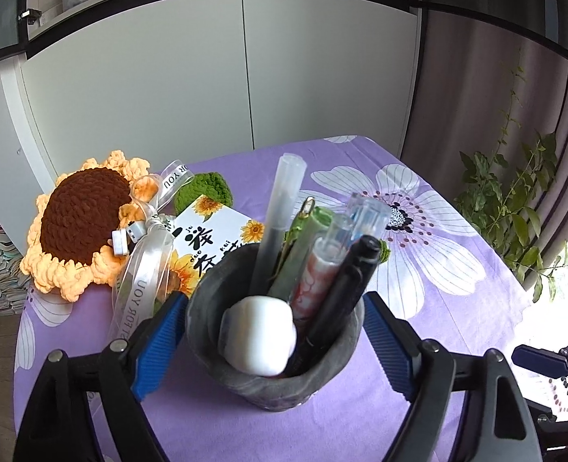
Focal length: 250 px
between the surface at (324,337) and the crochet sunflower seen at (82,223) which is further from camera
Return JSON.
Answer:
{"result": "crochet sunflower seen at (82,223)"}
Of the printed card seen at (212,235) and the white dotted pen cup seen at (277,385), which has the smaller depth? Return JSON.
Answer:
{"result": "white dotted pen cup"}
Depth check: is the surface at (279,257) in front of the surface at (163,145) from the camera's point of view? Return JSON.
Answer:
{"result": true}
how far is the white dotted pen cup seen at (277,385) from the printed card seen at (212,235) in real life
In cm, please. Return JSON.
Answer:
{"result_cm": 16.0}
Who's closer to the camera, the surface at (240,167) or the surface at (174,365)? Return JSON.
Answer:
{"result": "surface at (174,365)"}
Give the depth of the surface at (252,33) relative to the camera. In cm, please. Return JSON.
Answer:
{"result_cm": 40.3}
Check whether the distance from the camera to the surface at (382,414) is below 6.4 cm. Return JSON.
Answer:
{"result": false}
